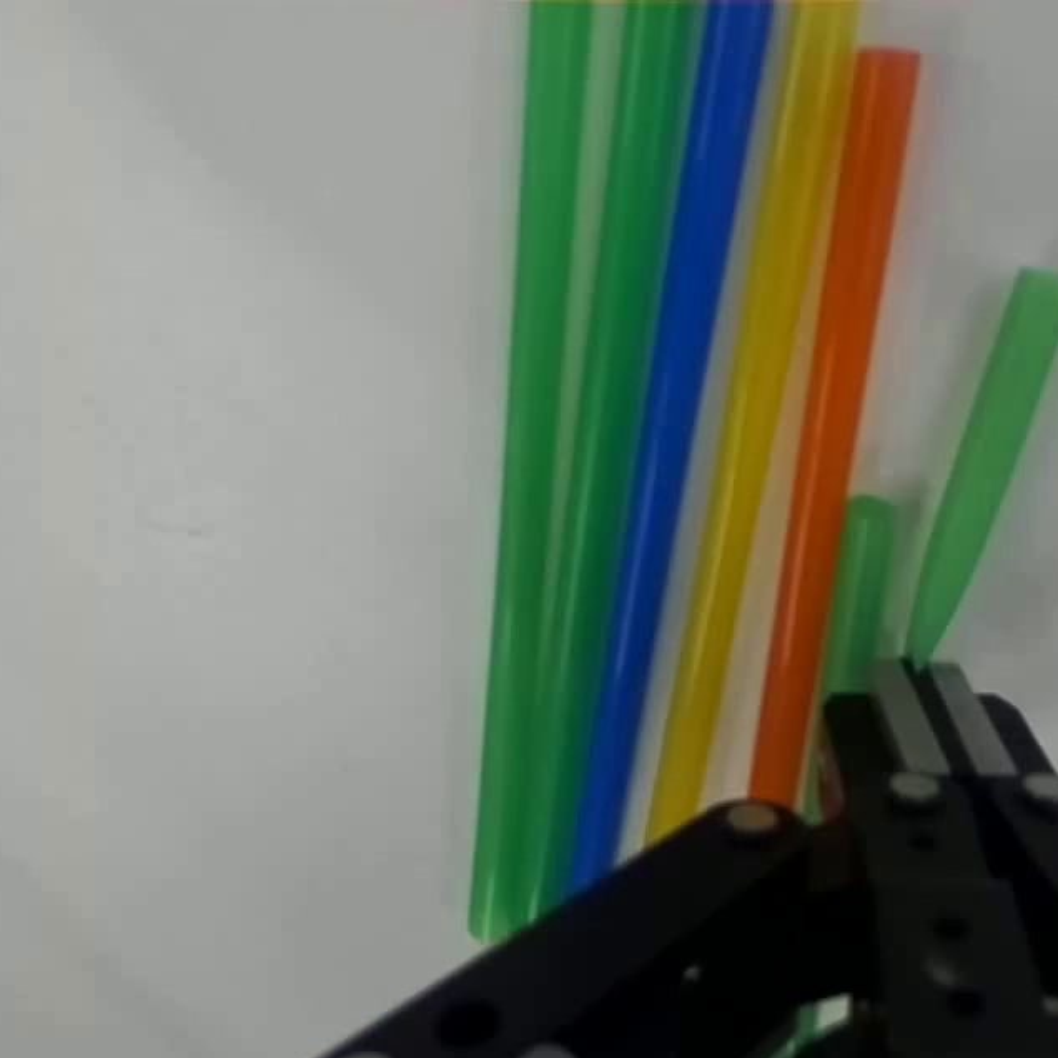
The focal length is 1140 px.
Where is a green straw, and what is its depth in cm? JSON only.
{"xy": [1043, 296], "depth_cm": 14.2}
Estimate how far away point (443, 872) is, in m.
0.21
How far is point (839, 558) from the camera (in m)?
0.17
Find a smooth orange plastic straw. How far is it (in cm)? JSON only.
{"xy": [887, 69], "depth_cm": 13.3}
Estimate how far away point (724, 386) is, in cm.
15.9
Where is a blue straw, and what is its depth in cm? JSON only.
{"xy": [702, 268], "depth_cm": 14.8}
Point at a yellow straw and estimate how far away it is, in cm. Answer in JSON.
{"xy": [792, 222], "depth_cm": 14.4}
